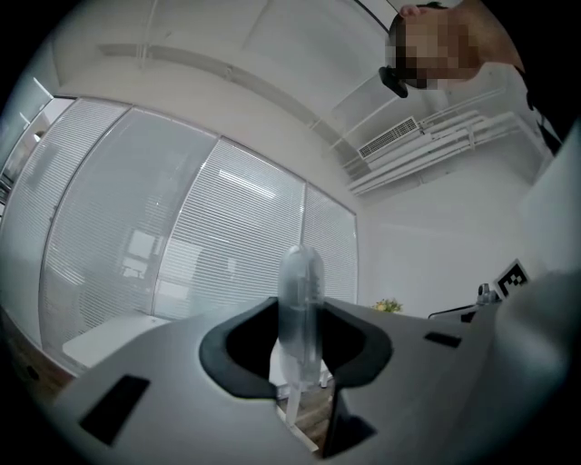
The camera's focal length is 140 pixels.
**In the actual world, the spot at (193, 188) is how far from the spot at (408, 180) (feet)? No need to be exact.**
9 ft.

**Which is nearest the camera out of the spot at (266, 283) and the spot at (321, 132)?**
The spot at (266, 283).

**Can you measure the spot at (393, 271) to the spot at (321, 132) (feet)? No need to be exact.**
8 ft.

**Can you tell how far the spot at (193, 188) is from the camera (feet)? No need to be exact.**
3 ft.

**Give me the depth of the spot at (393, 271). I need it in feet. No need to be exact.**
5 ft.

